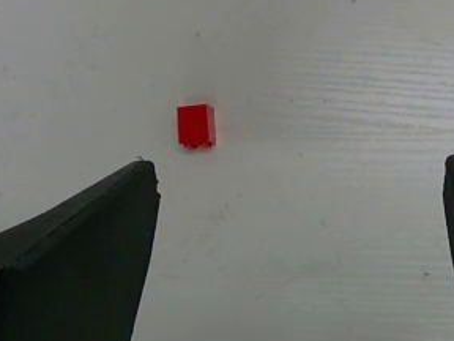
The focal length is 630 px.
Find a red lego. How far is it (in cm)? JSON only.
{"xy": [197, 133], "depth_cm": 31.6}
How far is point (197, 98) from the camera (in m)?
0.334
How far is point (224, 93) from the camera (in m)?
0.334
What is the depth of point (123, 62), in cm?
34.1
